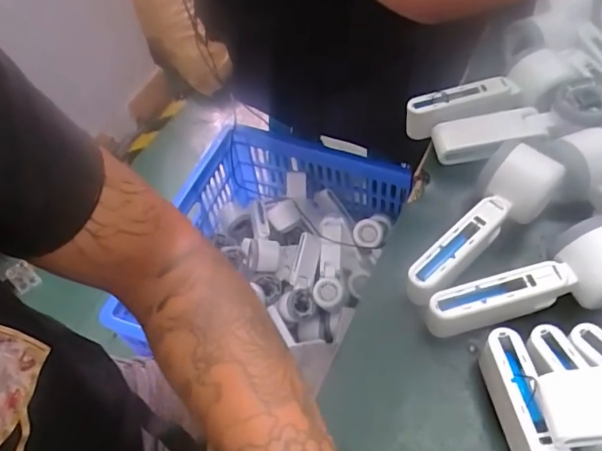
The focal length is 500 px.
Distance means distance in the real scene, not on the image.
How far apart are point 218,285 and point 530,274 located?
0.223 m

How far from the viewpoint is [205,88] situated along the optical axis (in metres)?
1.349

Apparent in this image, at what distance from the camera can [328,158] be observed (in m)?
0.892

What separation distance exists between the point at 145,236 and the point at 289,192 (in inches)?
27.52

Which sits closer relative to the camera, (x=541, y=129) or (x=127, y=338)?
(x=541, y=129)

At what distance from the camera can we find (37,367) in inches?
11.37

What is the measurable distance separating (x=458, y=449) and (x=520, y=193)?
8.00 inches

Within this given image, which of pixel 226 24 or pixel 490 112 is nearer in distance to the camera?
pixel 490 112

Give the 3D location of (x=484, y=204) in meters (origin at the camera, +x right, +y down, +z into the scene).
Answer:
(0.145, -0.016, 0.392)

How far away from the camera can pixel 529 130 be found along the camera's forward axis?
460 mm

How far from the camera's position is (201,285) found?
0.315 meters

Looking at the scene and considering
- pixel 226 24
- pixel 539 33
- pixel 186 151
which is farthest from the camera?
pixel 186 151

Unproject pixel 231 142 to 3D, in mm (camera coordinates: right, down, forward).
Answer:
(-130, -154, 933)

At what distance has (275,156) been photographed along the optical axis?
36.65 inches

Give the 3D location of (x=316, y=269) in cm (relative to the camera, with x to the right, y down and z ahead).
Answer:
(2.7, 7.8, 88.4)

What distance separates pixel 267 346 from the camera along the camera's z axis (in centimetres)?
29.9

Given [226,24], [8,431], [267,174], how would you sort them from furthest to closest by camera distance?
1. [267,174]
2. [226,24]
3. [8,431]

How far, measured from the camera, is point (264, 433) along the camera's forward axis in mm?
259

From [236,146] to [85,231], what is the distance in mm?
677

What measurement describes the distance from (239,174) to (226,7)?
15.44 inches

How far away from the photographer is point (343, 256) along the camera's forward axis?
2.955 feet

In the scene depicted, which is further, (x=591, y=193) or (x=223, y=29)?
(x=223, y=29)

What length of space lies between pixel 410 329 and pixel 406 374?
3.4cm
